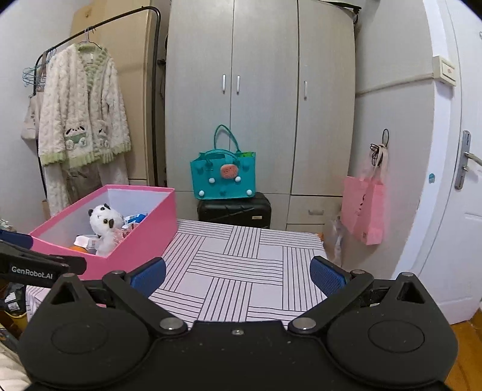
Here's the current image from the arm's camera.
Question: Is the pink box or is the teal handbag the farther one from the camera?
Answer: teal handbag

Question: Looking at this photo, what's the depth of the pink paper bag? [inches]
Answer: 34.9

Question: Calculate the distance from the black suitcase at (245, 212) to the teal handbag at (223, 174). [inches]
Answer: 7.9

Question: Determine the distance from the pink box at (54, 236) to the pink paper bag at (364, 194). [inches]
Answer: 42.6

Question: width of the teal handbag? [inches]
Answer: 11.5

